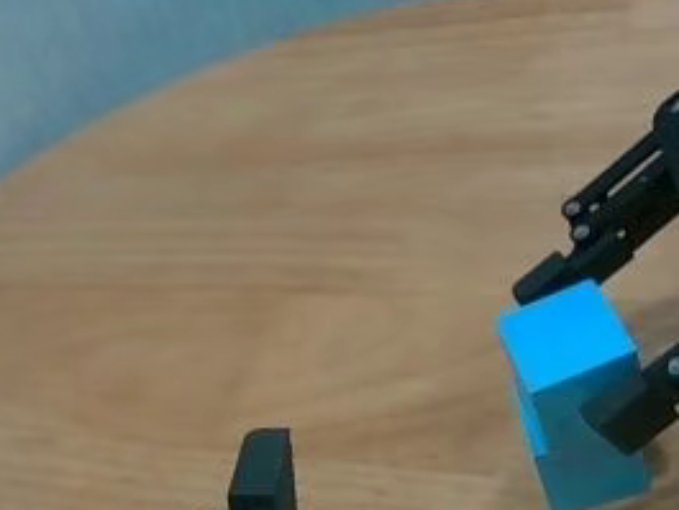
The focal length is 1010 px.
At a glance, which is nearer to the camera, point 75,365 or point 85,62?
point 75,365

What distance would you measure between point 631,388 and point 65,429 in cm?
23.1

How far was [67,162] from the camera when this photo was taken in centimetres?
54.6

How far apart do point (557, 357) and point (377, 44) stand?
310 mm

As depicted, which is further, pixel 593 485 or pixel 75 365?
pixel 75 365

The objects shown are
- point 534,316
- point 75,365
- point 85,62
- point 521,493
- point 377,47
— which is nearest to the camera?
point 534,316

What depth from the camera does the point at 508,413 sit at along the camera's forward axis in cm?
32.9

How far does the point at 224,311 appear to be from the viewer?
0.413 m

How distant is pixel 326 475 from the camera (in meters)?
0.336

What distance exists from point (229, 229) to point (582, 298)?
217 millimetres

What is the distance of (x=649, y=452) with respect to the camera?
300 mm

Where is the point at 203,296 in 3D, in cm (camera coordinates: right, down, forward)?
(-5.5, 1.6, 42.6)

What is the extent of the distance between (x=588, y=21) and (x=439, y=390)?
0.764ft

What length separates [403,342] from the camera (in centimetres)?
36.8

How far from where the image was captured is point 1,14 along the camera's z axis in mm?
546

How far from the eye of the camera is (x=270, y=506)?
156 mm

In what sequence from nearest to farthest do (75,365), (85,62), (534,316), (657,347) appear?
(534,316)
(657,347)
(75,365)
(85,62)

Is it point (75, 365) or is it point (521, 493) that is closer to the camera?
point (521, 493)

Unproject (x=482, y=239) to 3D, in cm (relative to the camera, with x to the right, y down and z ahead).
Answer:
(5.7, -0.6, 39.4)

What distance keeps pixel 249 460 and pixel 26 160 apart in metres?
0.451

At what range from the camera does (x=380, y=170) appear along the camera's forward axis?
1.476 ft

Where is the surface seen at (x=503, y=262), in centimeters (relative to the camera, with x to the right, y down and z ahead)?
(6.3, 0.3, 38.2)

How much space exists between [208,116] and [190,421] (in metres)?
0.208
